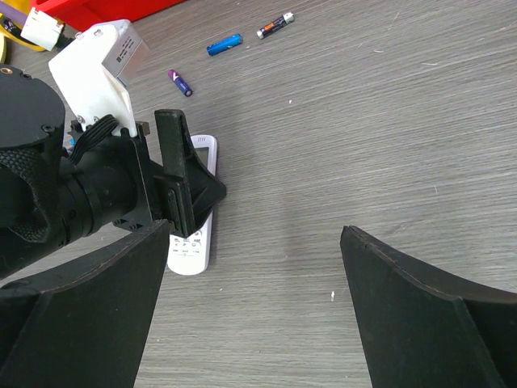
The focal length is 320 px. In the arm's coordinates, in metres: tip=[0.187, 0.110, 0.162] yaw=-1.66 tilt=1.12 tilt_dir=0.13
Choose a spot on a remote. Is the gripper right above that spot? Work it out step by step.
Remote: at (191, 246)
Where the gripper would land: (323, 244)
Offset right in the picture ≈ -0.124 m
Offset up in the picture ≈ -0.002 m
Picture right, in the arm's axes = (cos(yaw), sin(yaw)) = (cos(-1.66), sin(-1.66)) = (-0.089, -0.996)
Picture up, in the arm's axes = (-sin(yaw), cos(yaw)) = (0.996, -0.089)
Move = offset right × picture right + offset up × picture up = -0.124 × (-0.089, -0.996) + (-0.002) × (0.996, -0.089) = (0.009, 0.124) m
Target = tip + move = (0.187, 0.110) + (0.009, 0.124) = (0.196, 0.234) m
Distance to move = √(0.009² + 0.124²) = 0.124 m
Lined up (within 0.02 m)? 0.124 ≥ 0.02, so no
